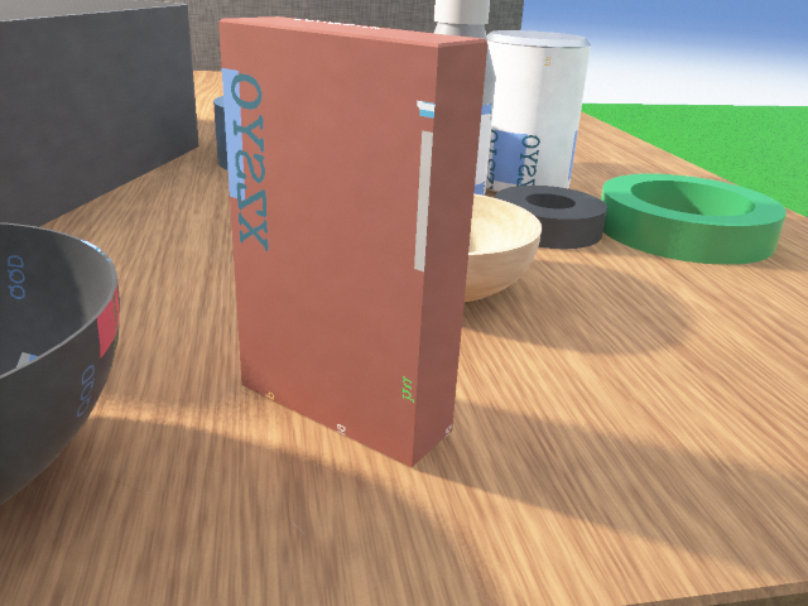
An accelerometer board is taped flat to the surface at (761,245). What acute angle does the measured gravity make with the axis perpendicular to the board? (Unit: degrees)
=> 90 deg.
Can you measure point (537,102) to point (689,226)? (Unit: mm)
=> 138 mm.
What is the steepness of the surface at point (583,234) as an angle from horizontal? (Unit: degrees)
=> 90 deg.
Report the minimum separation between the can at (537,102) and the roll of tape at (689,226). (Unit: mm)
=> 38 mm.
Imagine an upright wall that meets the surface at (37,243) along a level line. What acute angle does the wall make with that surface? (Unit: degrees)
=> 2 deg.
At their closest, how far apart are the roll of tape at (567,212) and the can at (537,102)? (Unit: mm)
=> 24 mm.
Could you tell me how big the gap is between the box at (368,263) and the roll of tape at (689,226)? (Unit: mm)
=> 229 mm.
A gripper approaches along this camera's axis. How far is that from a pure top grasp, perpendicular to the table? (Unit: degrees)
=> 64 deg.
